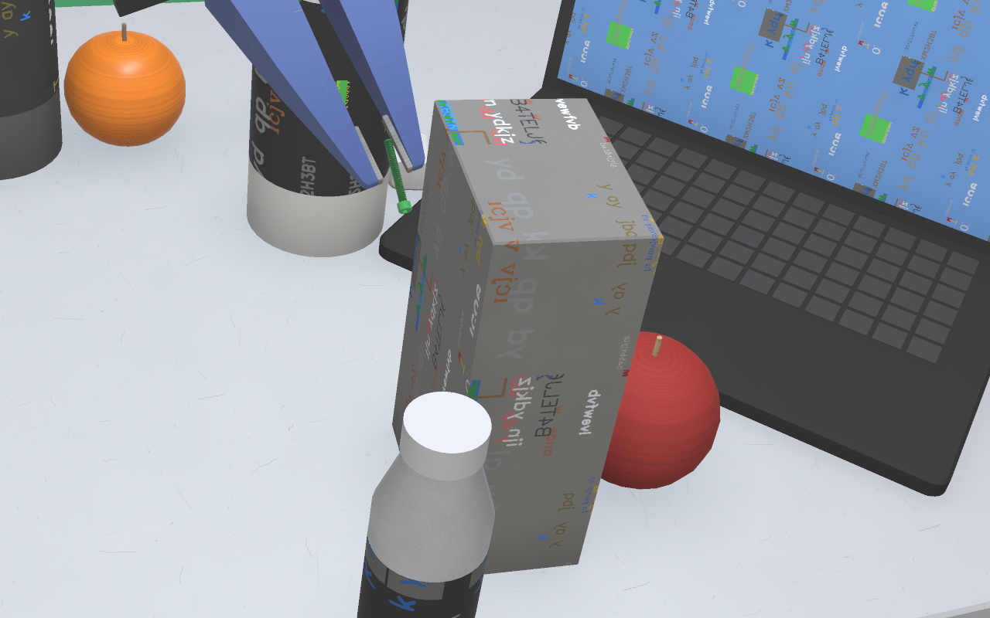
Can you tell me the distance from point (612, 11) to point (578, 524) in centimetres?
38.9

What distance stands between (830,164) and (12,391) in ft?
1.589

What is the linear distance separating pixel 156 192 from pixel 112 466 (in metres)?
0.211

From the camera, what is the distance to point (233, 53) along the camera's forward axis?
930mm

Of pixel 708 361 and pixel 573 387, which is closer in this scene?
pixel 573 387

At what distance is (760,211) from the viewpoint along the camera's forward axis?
849 millimetres

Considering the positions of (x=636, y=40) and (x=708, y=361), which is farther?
(x=636, y=40)

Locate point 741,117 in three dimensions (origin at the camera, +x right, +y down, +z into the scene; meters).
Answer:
(0.150, -0.117, 0.879)

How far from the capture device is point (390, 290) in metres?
0.763

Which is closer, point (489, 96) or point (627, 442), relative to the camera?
point (627, 442)

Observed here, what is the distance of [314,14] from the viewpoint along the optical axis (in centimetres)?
68.6

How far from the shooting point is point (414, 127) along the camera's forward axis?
493 millimetres

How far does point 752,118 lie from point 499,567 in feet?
1.231

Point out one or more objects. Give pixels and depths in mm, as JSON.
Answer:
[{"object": "bolt", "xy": [401, 196], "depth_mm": 488}, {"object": "laptop", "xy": [806, 206], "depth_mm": 860}]

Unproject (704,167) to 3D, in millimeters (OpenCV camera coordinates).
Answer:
(127, -86, 880)

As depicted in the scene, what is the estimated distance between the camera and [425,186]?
0.594 metres

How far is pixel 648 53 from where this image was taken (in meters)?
0.888

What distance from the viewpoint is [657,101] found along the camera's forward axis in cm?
89.9
